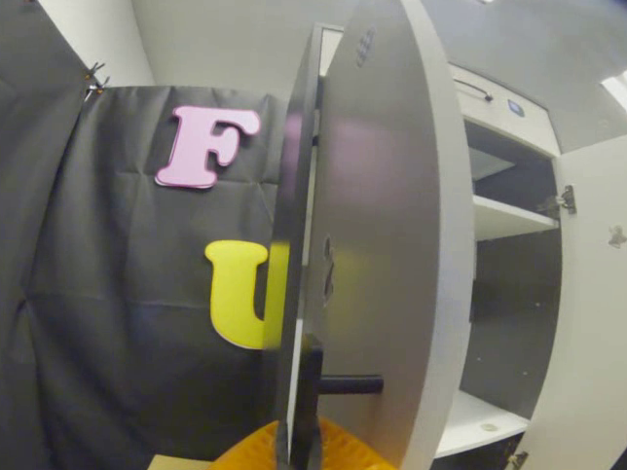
1. Based on this photo, what's the distance between the shelf at pixel (501, 217) and the shoe cabinet at pixel (511, 112) (cm)? A rough figure will do.
I'd say 25 centimeters.
2. Based on this photo, what's the distance between the spot at (137, 297) and the spot at (293, 54) (cm)? A rough figure will do.
I'd say 208 centimeters.
3. Based on this photo, what's the distance between the spot at (321, 99) and the spot at (104, 448) (cm)? A rough figure will do.
I'd say 108 centimeters.
4. Based on this photo, what's the distance between the spot at (156, 178) and the spot at (538, 413) (cm)? A rough figure will do.
I'd say 114 centimeters.
